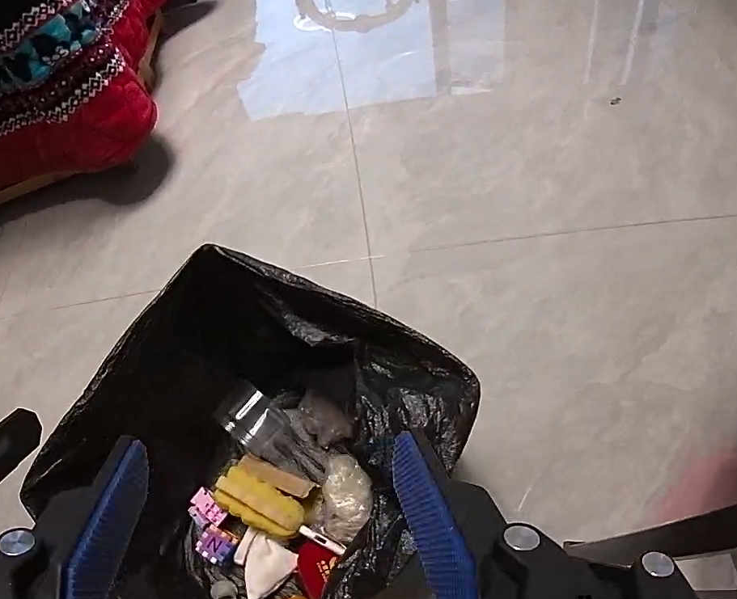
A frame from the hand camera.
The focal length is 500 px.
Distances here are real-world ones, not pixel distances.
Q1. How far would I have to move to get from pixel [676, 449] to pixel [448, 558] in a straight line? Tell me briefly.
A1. It comes to 0.605 metres.

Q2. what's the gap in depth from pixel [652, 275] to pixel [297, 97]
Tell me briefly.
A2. Pixel [297, 97] sits 0.286 metres further back.

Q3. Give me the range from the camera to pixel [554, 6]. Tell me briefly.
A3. It's 1.064 metres away.

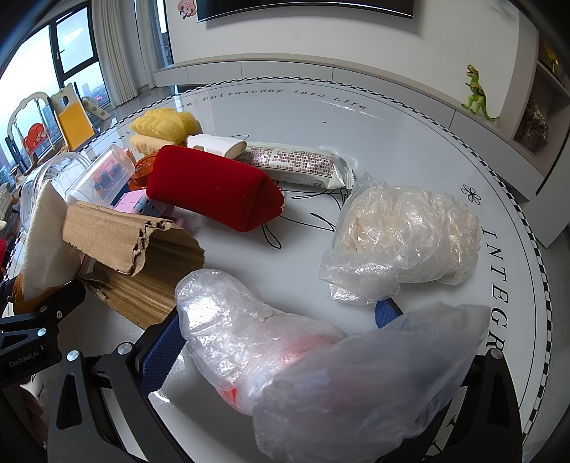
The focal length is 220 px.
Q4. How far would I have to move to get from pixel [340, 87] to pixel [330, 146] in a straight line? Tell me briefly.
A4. It comes to 0.260 metres.

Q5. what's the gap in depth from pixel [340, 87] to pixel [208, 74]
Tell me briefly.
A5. Pixel [208, 74] sits 0.891 metres further back.

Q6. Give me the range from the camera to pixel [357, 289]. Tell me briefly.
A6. It's 0.095 metres away.

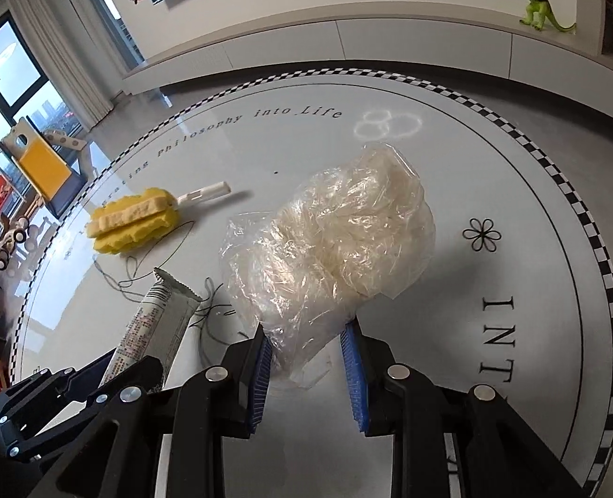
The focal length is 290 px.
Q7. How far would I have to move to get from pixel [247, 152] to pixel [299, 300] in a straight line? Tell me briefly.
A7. It comes to 0.271 metres.

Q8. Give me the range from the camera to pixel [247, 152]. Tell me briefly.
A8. It's 0.324 metres away.

